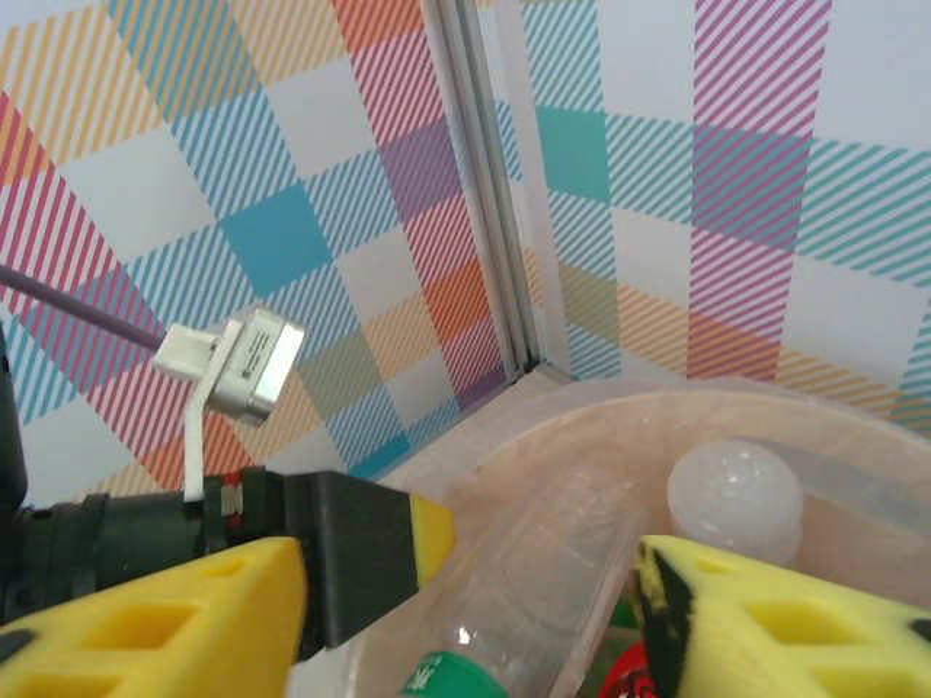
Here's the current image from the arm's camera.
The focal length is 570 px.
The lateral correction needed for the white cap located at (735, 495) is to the right.
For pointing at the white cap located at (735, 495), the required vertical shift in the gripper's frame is down.
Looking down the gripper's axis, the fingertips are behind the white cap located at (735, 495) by 12.9 centimetres.
